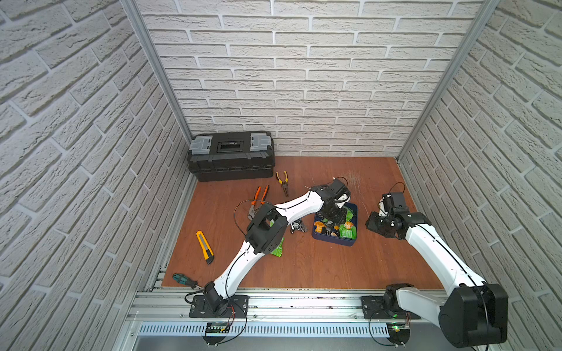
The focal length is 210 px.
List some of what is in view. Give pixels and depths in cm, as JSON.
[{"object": "yellow handled pliers", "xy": [281, 181], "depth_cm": 110.8}, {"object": "black plastic toolbox", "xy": [242, 154], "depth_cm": 100.2}]
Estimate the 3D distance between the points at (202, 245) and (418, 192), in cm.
108.3
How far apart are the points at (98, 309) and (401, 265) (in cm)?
104.1
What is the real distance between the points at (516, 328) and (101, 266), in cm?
125.1
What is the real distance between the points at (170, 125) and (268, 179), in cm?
52.9
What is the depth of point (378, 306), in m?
0.750
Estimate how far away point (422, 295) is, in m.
0.571
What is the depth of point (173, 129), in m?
1.012
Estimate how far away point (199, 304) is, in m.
0.755
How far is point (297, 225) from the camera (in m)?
0.936
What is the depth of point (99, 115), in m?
0.604
